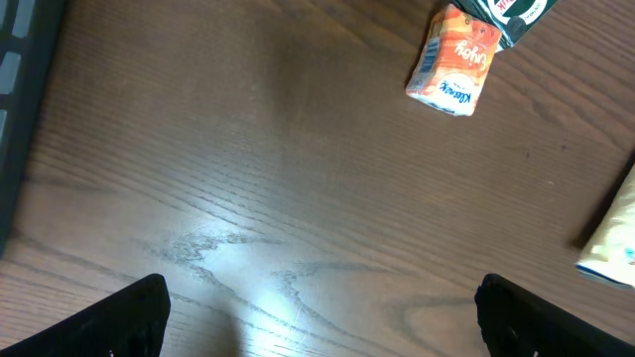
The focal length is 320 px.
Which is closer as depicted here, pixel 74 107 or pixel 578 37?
pixel 74 107

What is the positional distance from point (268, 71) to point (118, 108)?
12.0 cm

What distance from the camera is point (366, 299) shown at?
30.4 centimetres

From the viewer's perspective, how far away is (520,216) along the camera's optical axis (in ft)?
1.037

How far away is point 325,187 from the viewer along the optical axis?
11.11 inches

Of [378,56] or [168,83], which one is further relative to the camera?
[378,56]

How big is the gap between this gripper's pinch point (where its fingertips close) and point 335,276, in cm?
20.8

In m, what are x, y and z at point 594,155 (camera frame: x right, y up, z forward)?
(0.276, 0.024, 0.320)

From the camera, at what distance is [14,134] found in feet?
0.731

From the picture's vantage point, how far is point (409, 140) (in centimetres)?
28.8

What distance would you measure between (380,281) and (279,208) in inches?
4.67

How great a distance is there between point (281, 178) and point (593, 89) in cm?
31.3

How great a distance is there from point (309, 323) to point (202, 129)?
197mm

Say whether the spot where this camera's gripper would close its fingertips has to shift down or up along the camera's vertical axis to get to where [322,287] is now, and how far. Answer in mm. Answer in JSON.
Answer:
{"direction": "down", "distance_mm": 65}

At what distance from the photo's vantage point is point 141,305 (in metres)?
0.081

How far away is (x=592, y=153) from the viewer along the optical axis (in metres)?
0.319

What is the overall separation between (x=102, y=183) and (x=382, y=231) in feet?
0.781

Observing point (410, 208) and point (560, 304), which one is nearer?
point (410, 208)

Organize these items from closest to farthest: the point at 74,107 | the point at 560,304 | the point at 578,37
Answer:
the point at 74,107
the point at 578,37
the point at 560,304

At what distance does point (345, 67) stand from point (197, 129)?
5.19 inches

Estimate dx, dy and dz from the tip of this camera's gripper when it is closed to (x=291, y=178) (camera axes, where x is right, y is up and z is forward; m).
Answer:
(-0.023, 0.034, 0.181)

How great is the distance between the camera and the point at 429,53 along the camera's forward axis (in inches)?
10.24

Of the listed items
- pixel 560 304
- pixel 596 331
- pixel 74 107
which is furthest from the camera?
pixel 560 304

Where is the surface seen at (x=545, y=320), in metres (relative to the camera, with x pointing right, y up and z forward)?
(0.048, -0.030, 0.068)

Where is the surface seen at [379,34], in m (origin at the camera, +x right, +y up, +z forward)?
(0.051, 0.123, 0.271)

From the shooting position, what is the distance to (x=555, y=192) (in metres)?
0.319

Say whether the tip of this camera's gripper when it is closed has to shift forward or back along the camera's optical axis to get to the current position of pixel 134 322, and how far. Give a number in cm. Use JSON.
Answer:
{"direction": "back", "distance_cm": 1.7}
